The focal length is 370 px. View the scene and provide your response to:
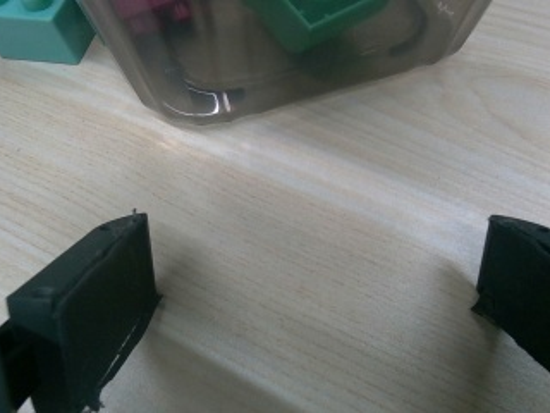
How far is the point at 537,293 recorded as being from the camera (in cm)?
7.1

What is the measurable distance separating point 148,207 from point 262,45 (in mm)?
58

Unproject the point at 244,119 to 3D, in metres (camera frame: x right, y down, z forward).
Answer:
(-0.010, -0.029, 0.127)

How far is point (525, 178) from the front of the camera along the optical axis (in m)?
0.114

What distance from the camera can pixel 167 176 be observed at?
0.382ft

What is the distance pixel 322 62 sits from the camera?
0.399 ft

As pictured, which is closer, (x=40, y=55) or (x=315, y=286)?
(x=315, y=286)

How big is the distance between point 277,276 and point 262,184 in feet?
0.096

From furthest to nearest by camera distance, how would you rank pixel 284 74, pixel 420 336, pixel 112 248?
pixel 284 74
pixel 420 336
pixel 112 248

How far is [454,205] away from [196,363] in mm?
84

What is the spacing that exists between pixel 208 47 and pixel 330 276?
0.070m

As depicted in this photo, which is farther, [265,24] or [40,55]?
[40,55]

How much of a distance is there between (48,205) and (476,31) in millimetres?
166

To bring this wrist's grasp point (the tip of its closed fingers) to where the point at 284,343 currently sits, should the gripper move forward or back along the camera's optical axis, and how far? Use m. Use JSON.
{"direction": "back", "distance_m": 0.019}

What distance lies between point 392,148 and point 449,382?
0.069m

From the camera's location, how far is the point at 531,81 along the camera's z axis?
13.2 centimetres

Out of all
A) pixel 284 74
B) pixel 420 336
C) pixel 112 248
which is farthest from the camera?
pixel 284 74

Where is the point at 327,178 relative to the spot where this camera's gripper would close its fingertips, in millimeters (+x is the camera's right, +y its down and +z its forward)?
(5, -15, 3)

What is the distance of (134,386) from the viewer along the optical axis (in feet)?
0.291

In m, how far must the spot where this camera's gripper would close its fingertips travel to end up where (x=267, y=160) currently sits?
0.025

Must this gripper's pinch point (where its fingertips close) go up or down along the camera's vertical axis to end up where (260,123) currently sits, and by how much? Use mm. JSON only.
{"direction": "up", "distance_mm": 34}

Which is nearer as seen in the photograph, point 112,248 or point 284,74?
point 112,248

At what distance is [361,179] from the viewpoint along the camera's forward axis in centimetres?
11.5

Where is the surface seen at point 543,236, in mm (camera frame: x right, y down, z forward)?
(53, 6, 72)

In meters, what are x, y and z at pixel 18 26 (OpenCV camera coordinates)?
(-0.087, -0.061, 0.127)

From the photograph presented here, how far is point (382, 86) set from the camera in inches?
5.22

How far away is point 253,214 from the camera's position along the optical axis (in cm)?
11.0
